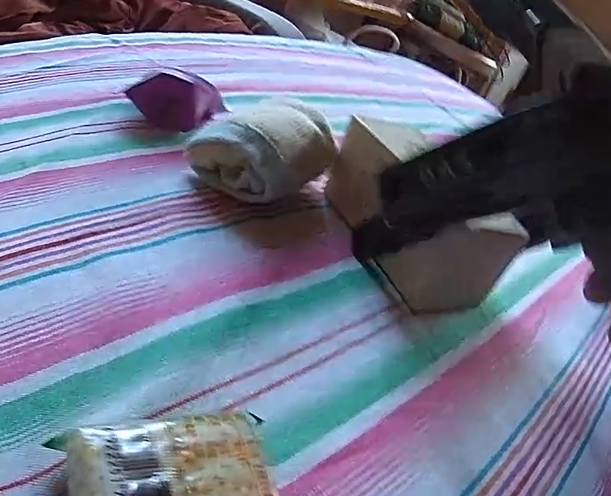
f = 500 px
1. Need the farther of pixel (434, 102) and pixel (135, 439) from the camera.
pixel (434, 102)
2. What's the range from the camera to pixel (557, 310) (cm)? Number only.
28.9
3. Depth reading at pixel (39, 286) (cm)? Number only.
15.8
